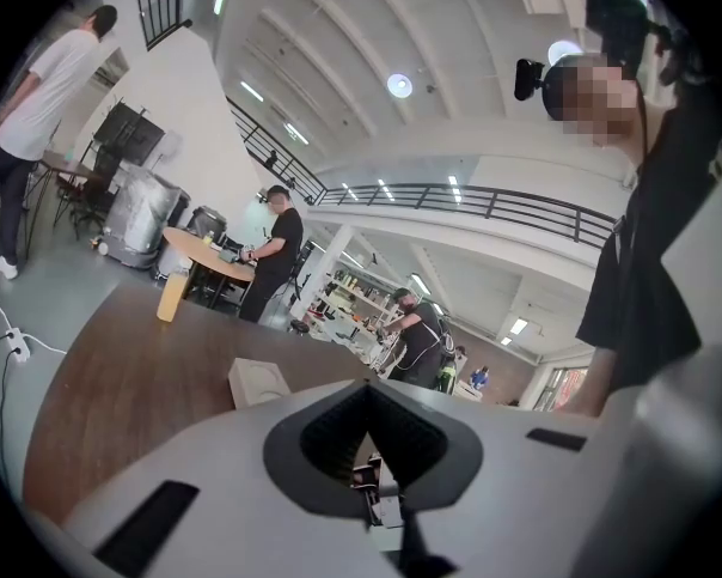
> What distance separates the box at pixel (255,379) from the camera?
Looks like 35.2 centimeters.
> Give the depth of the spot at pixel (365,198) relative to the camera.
384.8 centimeters from the camera.
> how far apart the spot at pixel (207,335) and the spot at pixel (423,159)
Looks like 441.9 centimeters.
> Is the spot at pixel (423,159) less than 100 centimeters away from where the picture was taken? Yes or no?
no
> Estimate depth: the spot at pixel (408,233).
Close to 265.5 centimeters.
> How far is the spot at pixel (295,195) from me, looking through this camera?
It's about 452.5 centimeters away.
